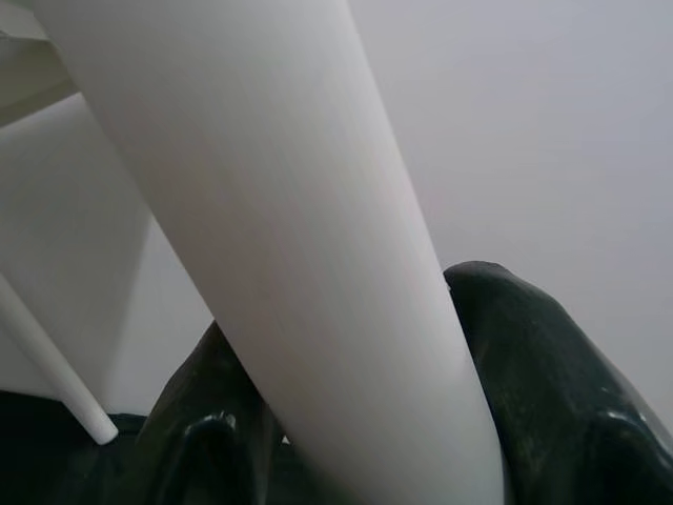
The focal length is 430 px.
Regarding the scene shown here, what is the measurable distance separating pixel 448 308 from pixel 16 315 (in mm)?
667

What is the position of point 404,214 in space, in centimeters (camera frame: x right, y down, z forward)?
(0.9, -0.5, 6.0)

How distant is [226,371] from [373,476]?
26 millimetres

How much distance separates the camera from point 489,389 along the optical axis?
6.4 centimetres

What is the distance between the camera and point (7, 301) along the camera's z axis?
0.555 meters

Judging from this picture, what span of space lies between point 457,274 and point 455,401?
2.3cm

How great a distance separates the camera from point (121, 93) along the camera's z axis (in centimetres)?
6.2

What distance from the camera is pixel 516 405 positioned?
6.0 centimetres

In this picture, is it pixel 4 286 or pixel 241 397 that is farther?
pixel 4 286

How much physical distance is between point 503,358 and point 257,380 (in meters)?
0.037

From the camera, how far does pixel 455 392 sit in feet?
0.200

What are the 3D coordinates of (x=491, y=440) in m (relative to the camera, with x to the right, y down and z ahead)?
(0.023, 0.029, 0.063)

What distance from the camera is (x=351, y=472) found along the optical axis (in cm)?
6.2

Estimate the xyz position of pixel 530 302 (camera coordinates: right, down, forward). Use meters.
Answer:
(0.030, 0.009, 0.067)

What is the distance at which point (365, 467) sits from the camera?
61mm

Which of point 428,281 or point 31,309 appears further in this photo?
point 31,309

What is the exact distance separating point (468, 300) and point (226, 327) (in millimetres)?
39

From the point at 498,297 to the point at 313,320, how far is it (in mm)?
31

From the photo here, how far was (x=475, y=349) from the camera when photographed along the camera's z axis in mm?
68

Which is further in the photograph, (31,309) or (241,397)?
(31,309)

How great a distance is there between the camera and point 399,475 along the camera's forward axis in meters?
0.060
